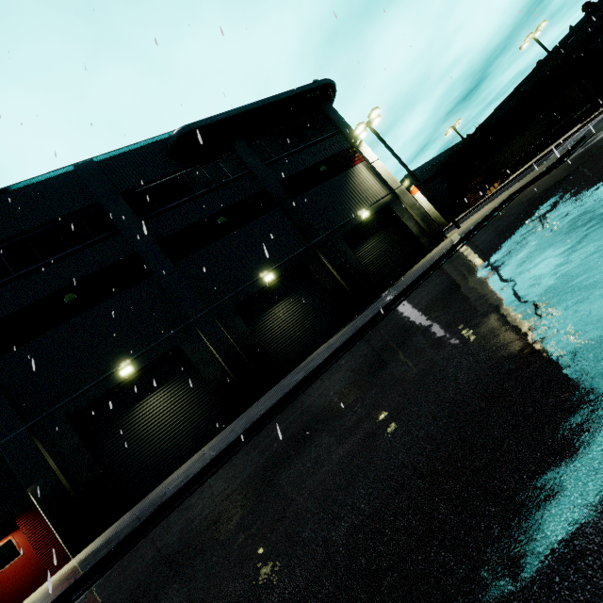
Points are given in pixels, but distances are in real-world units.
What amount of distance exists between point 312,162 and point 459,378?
19.6 m

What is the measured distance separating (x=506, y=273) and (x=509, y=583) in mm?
5015

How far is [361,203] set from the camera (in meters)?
20.0

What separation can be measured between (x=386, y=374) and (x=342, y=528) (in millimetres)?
2874

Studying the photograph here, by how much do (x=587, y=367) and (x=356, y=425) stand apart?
2585 millimetres

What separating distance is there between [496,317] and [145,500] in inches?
493

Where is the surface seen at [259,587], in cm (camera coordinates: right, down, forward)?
(-34, 234, 246)

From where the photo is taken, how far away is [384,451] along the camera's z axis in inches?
115

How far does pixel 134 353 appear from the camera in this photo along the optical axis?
13398mm

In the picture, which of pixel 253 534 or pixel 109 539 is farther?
pixel 109 539

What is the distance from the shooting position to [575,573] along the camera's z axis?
3.86 ft

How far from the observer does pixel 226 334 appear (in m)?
14.6

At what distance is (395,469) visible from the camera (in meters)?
2.57

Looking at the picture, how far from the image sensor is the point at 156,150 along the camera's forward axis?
55.8ft

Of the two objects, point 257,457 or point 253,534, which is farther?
point 257,457

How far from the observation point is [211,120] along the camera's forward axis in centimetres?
1709

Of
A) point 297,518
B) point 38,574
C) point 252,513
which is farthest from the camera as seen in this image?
point 38,574

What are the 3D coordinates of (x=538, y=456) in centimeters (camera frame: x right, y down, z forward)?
(136, 89, 173)

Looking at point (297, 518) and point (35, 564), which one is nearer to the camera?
point (297, 518)

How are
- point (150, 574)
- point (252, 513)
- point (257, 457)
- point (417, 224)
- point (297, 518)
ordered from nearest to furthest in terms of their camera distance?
1. point (297, 518)
2. point (252, 513)
3. point (150, 574)
4. point (257, 457)
5. point (417, 224)

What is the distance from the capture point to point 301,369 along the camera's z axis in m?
12.5

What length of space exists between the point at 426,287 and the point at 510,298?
6.13m

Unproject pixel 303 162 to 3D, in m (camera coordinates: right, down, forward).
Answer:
(0.15, -9.12, 19.78)
